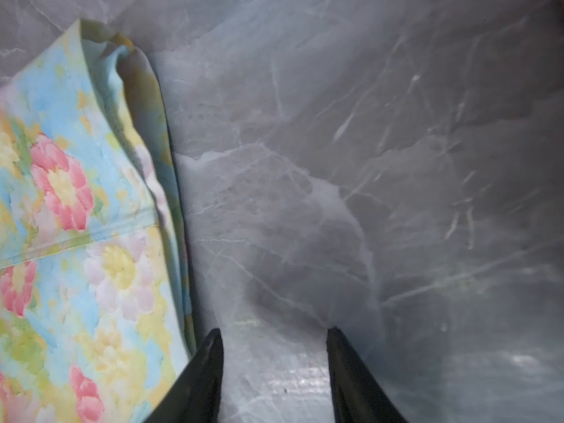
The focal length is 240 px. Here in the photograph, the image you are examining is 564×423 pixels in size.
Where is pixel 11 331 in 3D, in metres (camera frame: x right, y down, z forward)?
(-0.189, 0.078, 0.161)

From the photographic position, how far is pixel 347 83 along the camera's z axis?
0.091 meters

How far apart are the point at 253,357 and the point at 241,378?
0.042 feet

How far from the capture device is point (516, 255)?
78mm

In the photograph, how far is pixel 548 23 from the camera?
0.234 ft

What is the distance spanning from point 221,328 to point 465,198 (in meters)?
0.115

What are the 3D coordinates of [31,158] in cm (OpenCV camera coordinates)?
(-14.7, -2.9, 13.4)

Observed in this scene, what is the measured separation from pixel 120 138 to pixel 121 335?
3.80 inches

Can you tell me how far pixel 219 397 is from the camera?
88 mm

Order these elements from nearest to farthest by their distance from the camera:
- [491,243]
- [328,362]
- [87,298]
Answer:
[491,243] < [328,362] < [87,298]

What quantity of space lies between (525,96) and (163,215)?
142mm

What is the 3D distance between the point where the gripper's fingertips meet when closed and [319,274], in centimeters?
3.1

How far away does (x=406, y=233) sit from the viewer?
0.289 ft

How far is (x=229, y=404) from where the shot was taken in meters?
0.120

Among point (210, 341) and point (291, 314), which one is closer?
point (210, 341)

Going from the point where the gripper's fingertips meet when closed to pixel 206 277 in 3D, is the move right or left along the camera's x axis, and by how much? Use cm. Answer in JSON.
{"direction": "left", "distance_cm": 3.4}

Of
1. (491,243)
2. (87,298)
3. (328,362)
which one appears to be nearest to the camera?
(491,243)

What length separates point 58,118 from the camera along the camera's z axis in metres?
0.118

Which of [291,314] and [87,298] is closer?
[291,314]

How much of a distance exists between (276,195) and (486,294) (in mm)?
81

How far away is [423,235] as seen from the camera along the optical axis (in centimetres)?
8.6

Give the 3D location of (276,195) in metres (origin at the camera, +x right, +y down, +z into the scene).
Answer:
(-0.003, -0.007, 0.104)

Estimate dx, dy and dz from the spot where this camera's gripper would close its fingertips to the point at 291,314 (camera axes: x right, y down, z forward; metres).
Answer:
(0.008, -0.006, 0.010)

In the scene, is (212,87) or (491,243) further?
(212,87)

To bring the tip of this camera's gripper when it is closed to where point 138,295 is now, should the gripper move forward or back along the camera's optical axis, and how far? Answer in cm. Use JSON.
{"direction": "forward", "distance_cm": 2.4}

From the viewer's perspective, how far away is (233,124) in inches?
4.26

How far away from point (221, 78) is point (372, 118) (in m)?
0.070
